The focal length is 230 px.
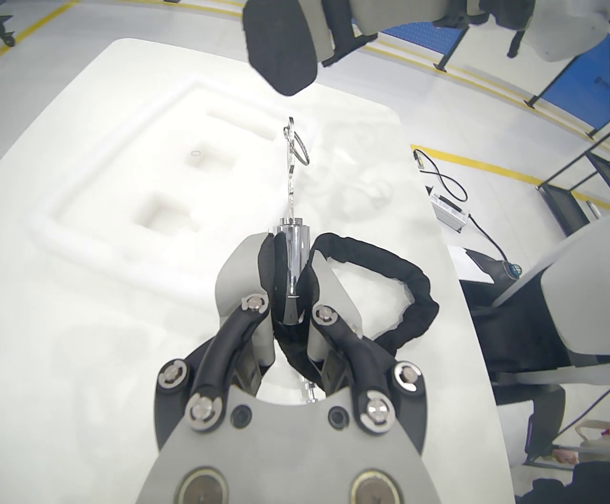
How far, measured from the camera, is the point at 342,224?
311 mm

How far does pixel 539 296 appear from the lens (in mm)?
465

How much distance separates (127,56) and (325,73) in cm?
200.4

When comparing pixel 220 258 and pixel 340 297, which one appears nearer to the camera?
pixel 340 297

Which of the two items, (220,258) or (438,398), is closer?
(220,258)

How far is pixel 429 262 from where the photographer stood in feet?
1.038

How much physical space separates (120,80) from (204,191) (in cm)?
29.1

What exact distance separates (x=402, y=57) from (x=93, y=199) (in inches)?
134.36

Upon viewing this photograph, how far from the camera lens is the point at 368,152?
40.7 cm

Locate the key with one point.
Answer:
[290,160]

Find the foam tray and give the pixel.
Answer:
(86, 210)

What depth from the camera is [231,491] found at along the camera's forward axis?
0.152 feet

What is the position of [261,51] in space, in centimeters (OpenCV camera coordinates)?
(-1.9, -12.9, 13.8)

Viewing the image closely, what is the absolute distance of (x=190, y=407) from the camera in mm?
58

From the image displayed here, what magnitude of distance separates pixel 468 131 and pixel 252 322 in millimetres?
2670

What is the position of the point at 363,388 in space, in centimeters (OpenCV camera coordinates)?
(2.0, 3.7, 6.2)

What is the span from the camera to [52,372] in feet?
0.533

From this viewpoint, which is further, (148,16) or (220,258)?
(148,16)

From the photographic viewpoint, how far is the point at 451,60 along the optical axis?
8.167 ft
